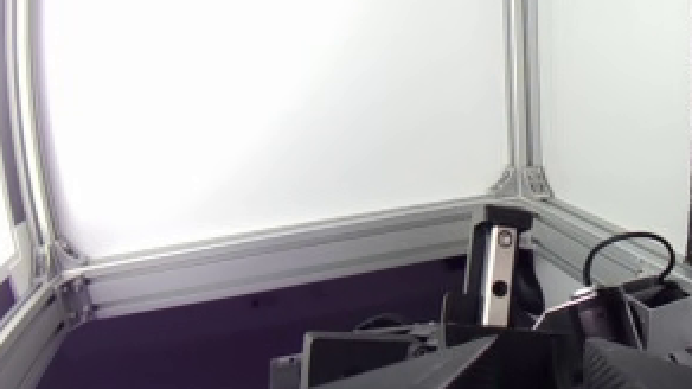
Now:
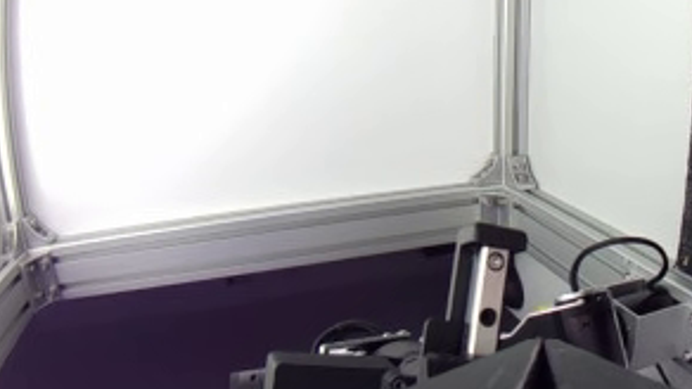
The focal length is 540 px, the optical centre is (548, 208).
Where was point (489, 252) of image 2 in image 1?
[499, 230]
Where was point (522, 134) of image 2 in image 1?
[536, 145]
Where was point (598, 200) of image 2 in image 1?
[610, 204]
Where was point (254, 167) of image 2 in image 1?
[280, 186]
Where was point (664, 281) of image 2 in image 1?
[673, 274]
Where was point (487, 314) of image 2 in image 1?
[498, 286]
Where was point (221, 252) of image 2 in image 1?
[250, 269]
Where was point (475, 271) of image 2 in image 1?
[487, 248]
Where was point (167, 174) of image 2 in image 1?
[195, 196]
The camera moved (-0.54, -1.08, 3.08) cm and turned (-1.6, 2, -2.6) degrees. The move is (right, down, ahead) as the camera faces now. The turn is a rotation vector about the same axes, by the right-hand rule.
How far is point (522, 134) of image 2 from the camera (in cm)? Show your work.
Same point in image 1: (536, 145)
Lens distortion: small
With the camera's turn undone = (536, 145) rotated by (1.6, -2, 2.6) degrees = (520, 129)
Parallax in y = 129 − 134 = -5 px, too small to triangulate
Estimated depth ≈ 78.6 cm
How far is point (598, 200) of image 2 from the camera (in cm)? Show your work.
Same point in image 1: (610, 204)
Lens distortion: small
With the camera's turn undone = (610, 204) rotated by (1.6, -2, 2.6) degrees = (591, 191)
Parallax in y = 191 − 200 = -9 px, too small to triangulate
Estimated depth ≈ 64.7 cm
